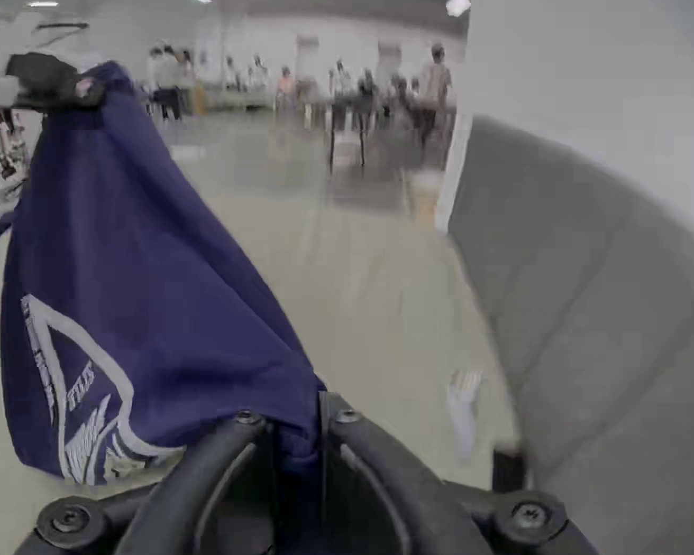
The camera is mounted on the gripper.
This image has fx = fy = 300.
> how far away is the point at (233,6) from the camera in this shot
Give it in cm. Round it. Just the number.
454
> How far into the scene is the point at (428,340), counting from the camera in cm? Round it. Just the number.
55
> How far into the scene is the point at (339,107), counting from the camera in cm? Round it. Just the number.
257
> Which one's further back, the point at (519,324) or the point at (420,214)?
point at (420,214)
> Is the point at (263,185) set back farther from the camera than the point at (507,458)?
Yes
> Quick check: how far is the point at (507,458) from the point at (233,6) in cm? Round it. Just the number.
802
